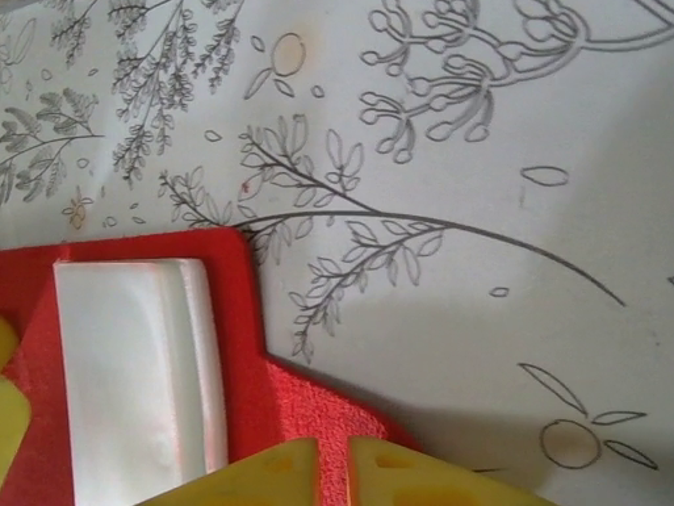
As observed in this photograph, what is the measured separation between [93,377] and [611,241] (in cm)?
13.4

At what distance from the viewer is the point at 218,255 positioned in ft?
0.391

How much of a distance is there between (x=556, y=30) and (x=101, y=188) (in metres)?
0.129

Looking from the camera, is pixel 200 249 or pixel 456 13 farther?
pixel 200 249

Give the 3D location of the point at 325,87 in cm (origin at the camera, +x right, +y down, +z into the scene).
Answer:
(-0.2, -3.3, 10.3)

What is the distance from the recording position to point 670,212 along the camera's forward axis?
0.230 ft

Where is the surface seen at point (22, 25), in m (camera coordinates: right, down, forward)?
(-0.109, -0.079, 0.176)

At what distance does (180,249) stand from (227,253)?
1.8cm

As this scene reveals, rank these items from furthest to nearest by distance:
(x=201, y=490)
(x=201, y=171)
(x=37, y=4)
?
(x=37, y=4) > (x=201, y=171) > (x=201, y=490)

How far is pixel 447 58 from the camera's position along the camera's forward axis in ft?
0.287

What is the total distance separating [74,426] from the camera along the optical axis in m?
0.152

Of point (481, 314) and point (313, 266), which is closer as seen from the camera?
point (481, 314)

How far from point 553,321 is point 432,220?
26 millimetres

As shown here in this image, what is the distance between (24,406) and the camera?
5.17 inches

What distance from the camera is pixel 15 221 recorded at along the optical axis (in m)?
0.190

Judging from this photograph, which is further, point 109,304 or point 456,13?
point 109,304

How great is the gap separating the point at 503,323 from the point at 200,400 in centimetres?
7.3

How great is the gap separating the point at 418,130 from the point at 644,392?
0.054 m

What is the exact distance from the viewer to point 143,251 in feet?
0.451

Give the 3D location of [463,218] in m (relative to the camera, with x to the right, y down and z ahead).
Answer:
(0.021, -0.006, 0.087)

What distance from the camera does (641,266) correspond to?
0.072 metres

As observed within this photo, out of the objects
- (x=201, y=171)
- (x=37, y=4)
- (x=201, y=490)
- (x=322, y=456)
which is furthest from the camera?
(x=37, y=4)

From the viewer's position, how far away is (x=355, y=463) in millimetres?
79
